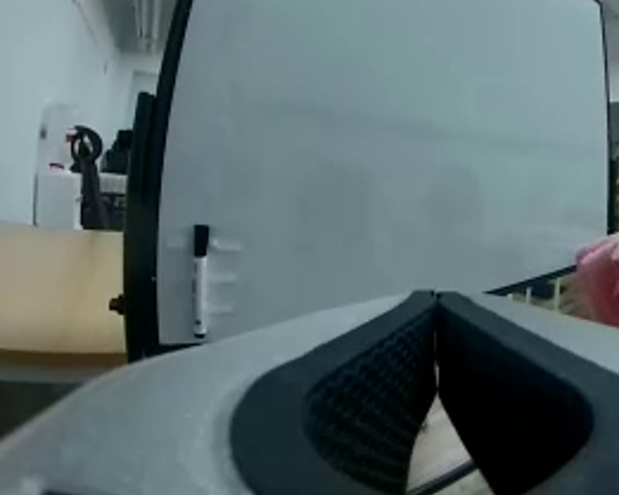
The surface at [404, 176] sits 572 mm from the camera.
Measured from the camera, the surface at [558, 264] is 799 mm away.
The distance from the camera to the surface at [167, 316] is 488 mm.
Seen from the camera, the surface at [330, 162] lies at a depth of 521 mm.
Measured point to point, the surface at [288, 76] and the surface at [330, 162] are 138 mm apart.
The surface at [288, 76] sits 471 mm from the camera.
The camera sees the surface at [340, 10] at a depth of 469 mm.
